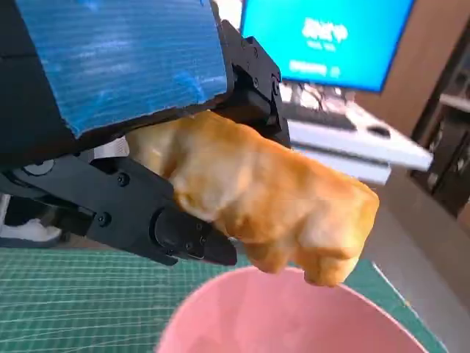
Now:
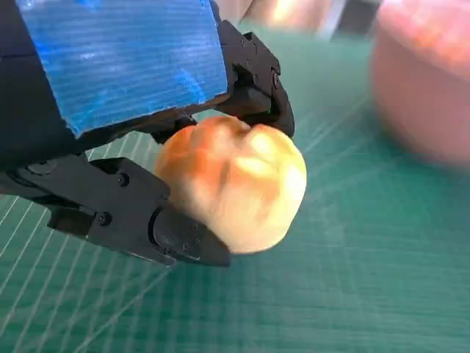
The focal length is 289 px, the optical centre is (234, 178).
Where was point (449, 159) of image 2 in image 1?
out of view
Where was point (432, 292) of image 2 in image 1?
out of view
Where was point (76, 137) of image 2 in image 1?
on the gripper
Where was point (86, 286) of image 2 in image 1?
out of view
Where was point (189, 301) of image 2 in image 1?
out of view
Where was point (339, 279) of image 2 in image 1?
out of view
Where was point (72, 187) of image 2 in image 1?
on the gripper
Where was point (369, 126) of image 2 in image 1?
out of view
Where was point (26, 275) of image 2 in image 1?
out of view
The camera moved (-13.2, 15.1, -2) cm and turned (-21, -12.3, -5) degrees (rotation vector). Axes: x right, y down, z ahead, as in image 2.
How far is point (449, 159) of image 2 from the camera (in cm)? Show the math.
Same point in image 1: out of view, so can't triangulate
Depth ≈ 20.8 cm
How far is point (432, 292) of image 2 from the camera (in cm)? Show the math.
Same point in image 1: out of view, so can't triangulate
Depth ≈ 17.5 cm
